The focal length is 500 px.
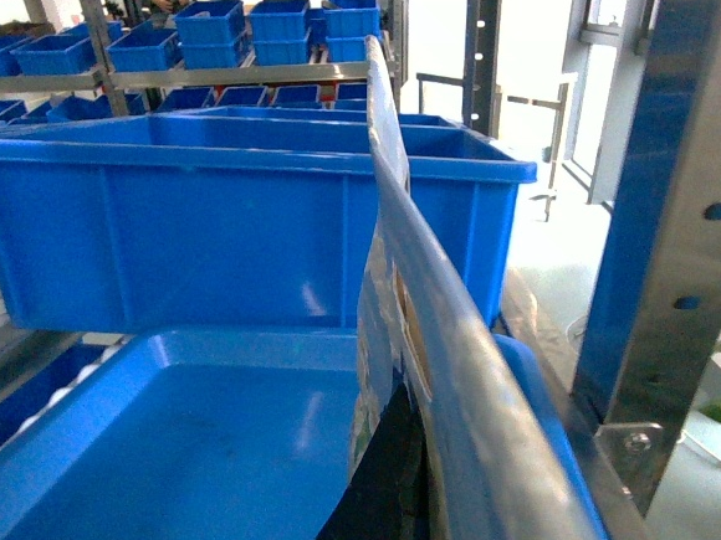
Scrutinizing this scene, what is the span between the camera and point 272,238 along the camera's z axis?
39.0cm

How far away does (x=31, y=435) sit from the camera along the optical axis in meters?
0.314

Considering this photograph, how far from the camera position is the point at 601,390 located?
0.996ft

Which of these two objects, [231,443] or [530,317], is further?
[530,317]

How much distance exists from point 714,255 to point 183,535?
1.022 feet

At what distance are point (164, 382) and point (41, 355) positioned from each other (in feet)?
0.602

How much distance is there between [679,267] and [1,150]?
1.498 ft

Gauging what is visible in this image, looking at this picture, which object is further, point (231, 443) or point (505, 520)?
point (231, 443)

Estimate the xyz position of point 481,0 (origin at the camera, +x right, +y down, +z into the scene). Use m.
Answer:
(0.190, -0.421, 0.780)

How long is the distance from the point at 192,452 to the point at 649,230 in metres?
0.301

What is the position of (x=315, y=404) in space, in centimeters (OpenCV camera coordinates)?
(-3.3, 10.0, 37.1)

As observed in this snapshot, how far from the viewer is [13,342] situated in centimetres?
48.6

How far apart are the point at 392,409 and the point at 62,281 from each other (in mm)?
425

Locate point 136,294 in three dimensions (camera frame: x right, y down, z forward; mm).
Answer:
(-187, 21, 420)

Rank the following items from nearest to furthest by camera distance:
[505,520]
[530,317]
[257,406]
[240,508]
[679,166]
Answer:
[505,520]
[679,166]
[240,508]
[257,406]
[530,317]

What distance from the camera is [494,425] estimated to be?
6.7cm

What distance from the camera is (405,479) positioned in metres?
0.071

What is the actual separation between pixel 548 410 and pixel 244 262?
0.827ft

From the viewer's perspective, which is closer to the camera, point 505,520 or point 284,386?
point 505,520

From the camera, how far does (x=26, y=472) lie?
29.5 cm

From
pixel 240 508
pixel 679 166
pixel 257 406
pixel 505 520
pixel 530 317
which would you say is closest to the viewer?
pixel 505 520

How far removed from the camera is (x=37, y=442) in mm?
306

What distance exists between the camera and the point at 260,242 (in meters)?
0.393
